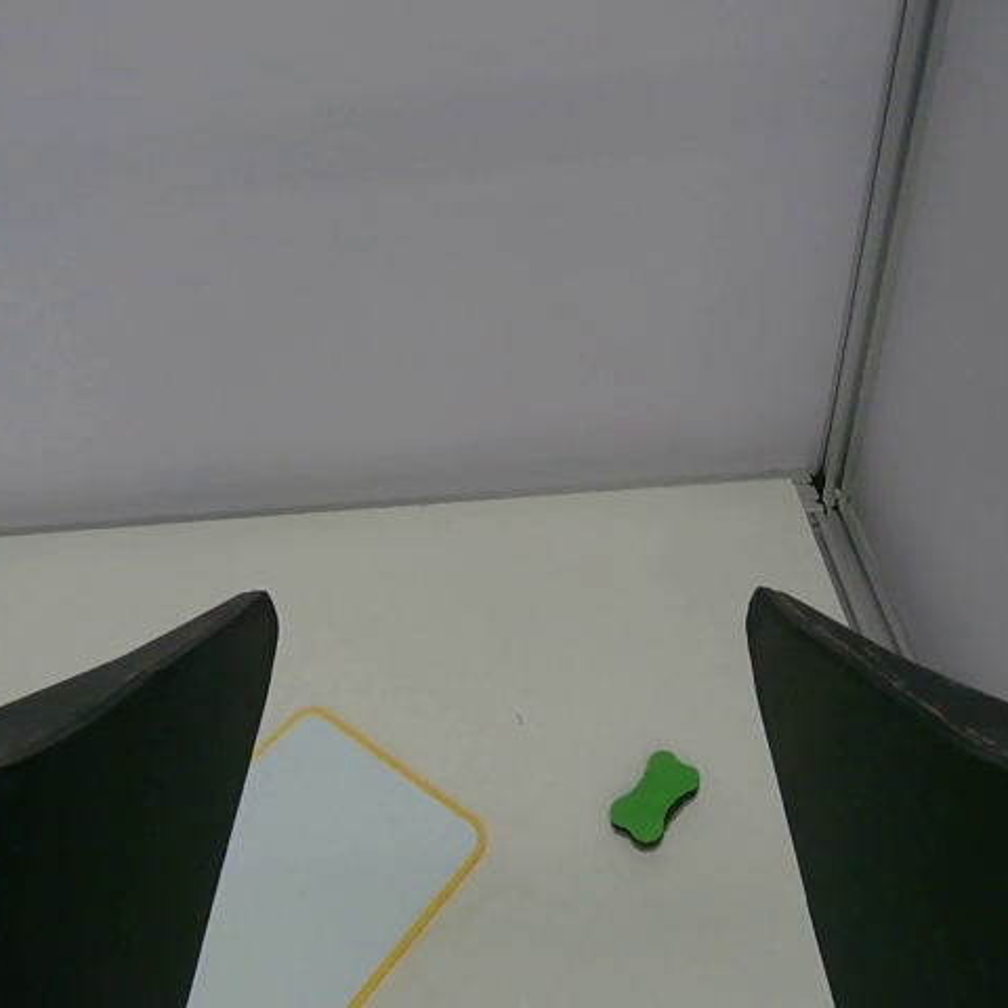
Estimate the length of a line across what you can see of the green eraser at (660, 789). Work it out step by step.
Actual span ≈ 7.0 cm
Edge pixels: (628, 834), (681, 761)
Span in the image = sqrt((681 - 628)^2 + (834 - 761)^2) = 90 px
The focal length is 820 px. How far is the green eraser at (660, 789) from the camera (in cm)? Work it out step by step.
Depth = focal length * actual span / span in the image = 820 * 7.0 / 90 = 63.8 cm
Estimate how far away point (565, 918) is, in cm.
55.7
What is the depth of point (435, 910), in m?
0.569
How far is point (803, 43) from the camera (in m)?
0.642
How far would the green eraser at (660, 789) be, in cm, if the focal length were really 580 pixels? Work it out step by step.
Depth = focal length * actual span / span in the image = 580 * 7.0 / 90 = 45.1 cm
